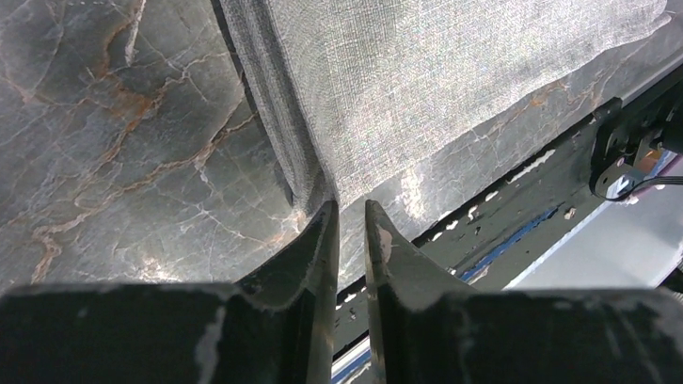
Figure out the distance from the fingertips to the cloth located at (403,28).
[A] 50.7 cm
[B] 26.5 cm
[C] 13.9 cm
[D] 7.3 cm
[D] 7.3 cm
